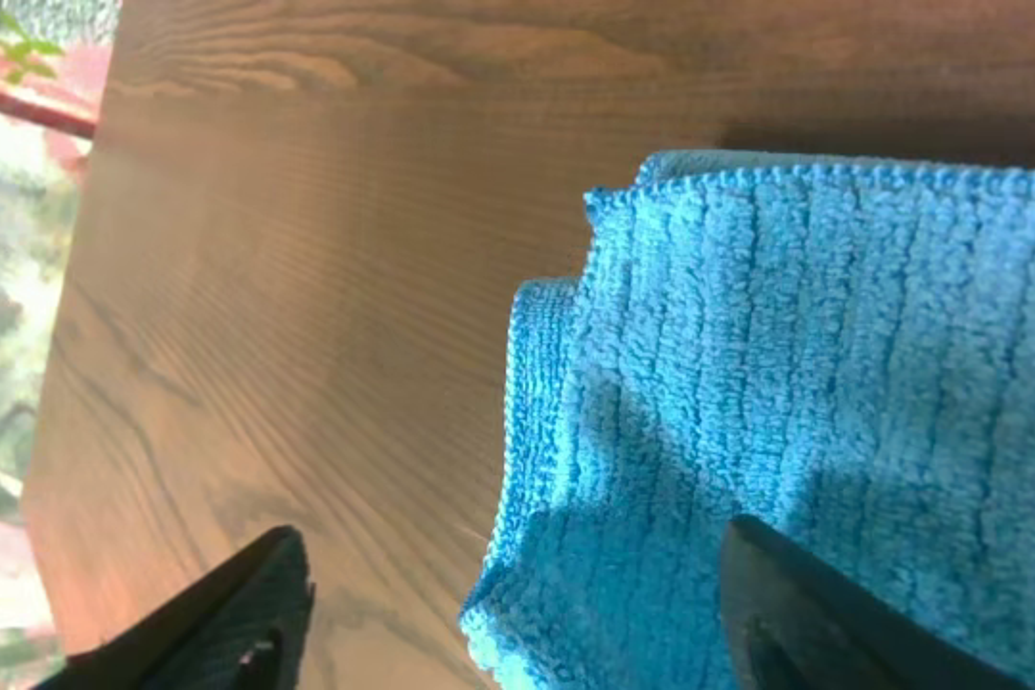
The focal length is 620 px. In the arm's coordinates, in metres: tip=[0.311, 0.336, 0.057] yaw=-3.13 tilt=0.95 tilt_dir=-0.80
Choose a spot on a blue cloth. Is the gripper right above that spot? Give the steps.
Blue cloth: at (819, 361)
Going straight down, the gripper lands at: (610, 552)
Gap right in the image: about 0.036 m
Gap up in the image: about 0.034 m
Image right, in the arm's axes = (cos(yaw), sin(yaw)) = (cos(-3.13), sin(-3.13)) = (-1.000, -0.012)
Image up, in the arm's axes = (-sin(yaw), cos(yaw)) = (0.012, -1.000)
Move = gap right * image right + gap up * image up = 0.036 * (-1.000, -0.012) + 0.034 * (0.012, -1.000) = (-0.036, -0.034) m
Goal = tip + move = (0.311, 0.336) + (-0.036, -0.034) = (0.275, 0.302) m
Length of the move = sqrt((-0.036)^2 + (-0.034)^2) = 0.050 m
Lined up (within 0.02 m)? 0.050 >= 0.02, so no
